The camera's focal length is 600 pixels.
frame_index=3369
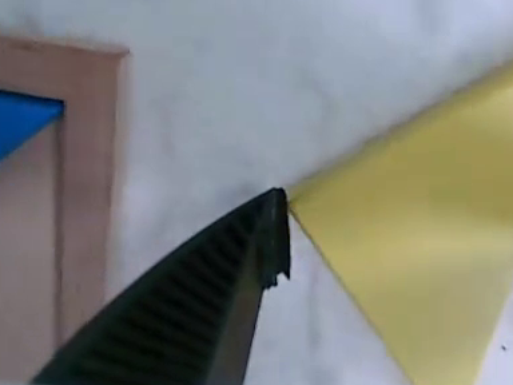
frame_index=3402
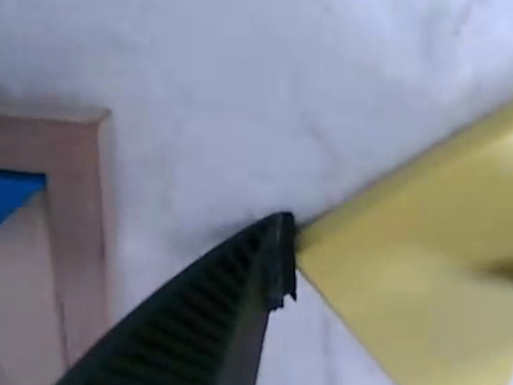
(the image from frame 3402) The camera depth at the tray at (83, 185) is 11.2 cm.
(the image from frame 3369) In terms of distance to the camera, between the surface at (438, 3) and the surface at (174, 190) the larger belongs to the surface at (174, 190).
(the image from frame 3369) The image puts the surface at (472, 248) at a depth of 12.6 cm.
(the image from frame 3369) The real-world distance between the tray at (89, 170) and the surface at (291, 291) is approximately 5.1 cm.
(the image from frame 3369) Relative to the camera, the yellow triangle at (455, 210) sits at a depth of 12.3 cm.
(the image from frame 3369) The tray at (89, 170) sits 12.7 cm from the camera.
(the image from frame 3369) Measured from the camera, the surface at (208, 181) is 13.1 cm away.
